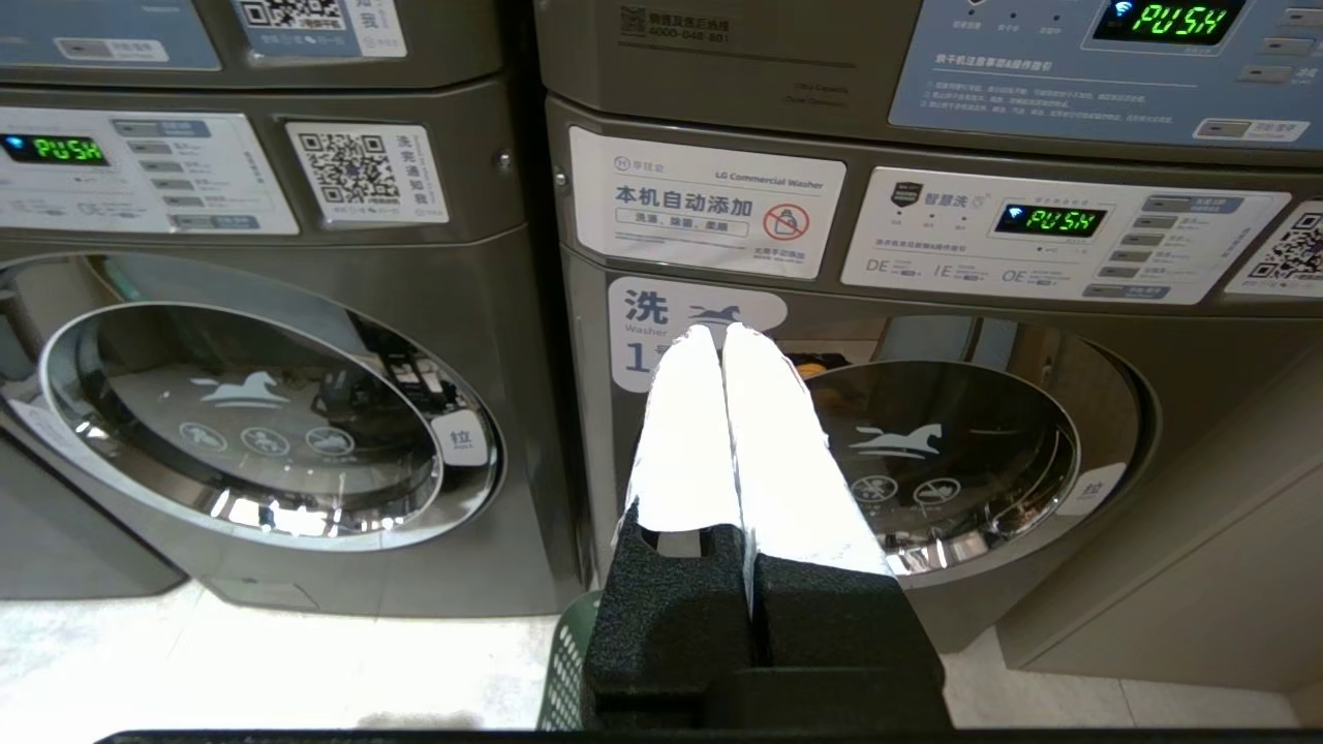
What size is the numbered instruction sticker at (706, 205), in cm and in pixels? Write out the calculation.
Physical size ~ 19.0 cm
Opposite edges: (573, 189), (832, 222)
Size in the image = sqrt((832 - 573)**2 + (222 - 189)**2) = 261 px
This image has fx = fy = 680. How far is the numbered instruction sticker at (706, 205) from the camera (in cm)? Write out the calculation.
Depth = focal length * physical size / size in the image = 680 * 19.0 / 261 = 49.5 cm
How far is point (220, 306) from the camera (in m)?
0.62
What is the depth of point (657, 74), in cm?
41.9
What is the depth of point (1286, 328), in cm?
56.8
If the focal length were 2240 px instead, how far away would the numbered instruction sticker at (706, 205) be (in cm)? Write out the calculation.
Depth = focal length * physical size / size in the image = 2240 * 19.0 / 261 = 163.1 cm
